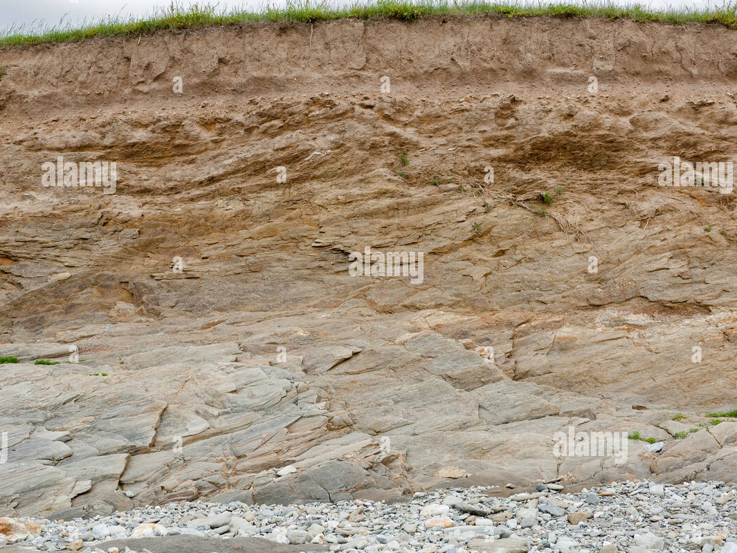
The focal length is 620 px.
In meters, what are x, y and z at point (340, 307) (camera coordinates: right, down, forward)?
(-0.59, 0.66, 13.12)

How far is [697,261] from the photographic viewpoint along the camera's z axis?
12997 mm

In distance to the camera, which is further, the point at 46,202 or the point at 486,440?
the point at 46,202

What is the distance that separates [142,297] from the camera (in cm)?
1390

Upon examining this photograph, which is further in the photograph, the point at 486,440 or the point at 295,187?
the point at 295,187

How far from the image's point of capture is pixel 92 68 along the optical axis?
1768cm

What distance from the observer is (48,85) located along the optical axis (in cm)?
1771

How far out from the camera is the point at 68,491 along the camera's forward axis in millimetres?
8149

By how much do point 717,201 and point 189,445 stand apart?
12.1 meters

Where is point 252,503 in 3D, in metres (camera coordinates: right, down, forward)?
(-1.55, 3.02, 8.25)

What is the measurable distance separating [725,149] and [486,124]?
18.5 feet

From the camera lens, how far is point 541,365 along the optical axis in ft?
38.4

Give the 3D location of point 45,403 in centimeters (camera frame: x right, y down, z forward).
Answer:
(-513, 203, 1000)

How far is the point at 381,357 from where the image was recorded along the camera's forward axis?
1152 centimetres

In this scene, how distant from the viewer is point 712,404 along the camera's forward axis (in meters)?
11.1

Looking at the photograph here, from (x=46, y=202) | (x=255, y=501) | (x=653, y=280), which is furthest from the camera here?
(x=46, y=202)

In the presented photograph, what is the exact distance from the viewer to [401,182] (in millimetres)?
14489

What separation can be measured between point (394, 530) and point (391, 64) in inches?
516

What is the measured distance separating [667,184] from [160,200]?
11830 millimetres

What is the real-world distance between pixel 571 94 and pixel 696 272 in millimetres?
5857

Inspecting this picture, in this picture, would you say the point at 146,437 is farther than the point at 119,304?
No

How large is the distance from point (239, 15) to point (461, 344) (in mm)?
11678

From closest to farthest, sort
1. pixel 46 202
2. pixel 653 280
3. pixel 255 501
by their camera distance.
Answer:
pixel 255 501, pixel 653 280, pixel 46 202
